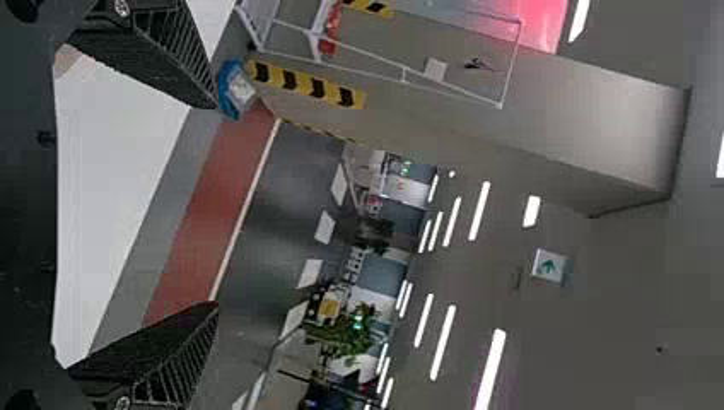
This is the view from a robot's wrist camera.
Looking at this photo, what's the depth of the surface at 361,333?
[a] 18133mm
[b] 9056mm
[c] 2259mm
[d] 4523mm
[b] 9056mm
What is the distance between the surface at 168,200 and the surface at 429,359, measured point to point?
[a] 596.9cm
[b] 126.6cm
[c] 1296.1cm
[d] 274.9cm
[a] 596.9cm
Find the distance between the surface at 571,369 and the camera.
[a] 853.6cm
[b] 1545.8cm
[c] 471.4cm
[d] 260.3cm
[d] 260.3cm
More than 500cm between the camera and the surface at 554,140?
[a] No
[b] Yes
[a] No
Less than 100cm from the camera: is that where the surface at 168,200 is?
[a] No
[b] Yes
[a] No
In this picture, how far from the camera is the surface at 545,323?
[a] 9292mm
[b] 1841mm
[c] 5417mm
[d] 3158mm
[d] 3158mm
